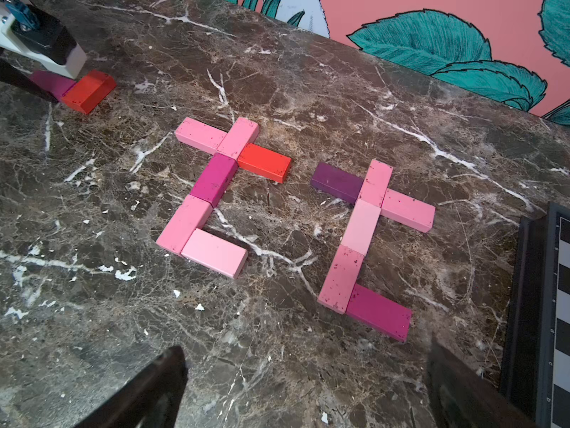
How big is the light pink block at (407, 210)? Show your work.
Physical size ≈ 6.0 cm
Endpoints: (383, 201), (433, 220)
Size in pixels = √((433 − 383)² + (220 − 201)²) = 53 px
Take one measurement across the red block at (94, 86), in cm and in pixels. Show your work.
Physical size ≈ 6.3 cm
Endpoints: (72, 108), (107, 74)
Size in pixels = √((107 − 72)² + (108 − 74)²) = 49 px
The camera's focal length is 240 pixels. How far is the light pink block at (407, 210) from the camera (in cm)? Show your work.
Distance from the camera = focal length × physical size / size in pixels = 240 × 6.0 / 53 = 27.2 cm
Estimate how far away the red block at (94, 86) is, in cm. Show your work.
Distance from the camera = focal length × physical size / size in pixels = 240 × 6.3 / 49 = 30.9 cm
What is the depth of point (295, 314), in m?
0.242
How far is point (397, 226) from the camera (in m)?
0.288
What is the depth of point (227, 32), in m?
0.411
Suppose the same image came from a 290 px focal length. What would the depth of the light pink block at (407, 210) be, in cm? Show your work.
Distance from the camera = focal length × physical size / size in pixels = 290 × 6.0 / 53 = 32.8 cm
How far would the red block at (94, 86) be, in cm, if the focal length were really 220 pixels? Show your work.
Distance from the camera = focal length × physical size / size in pixels = 220 × 6.3 / 49 = 28.3 cm
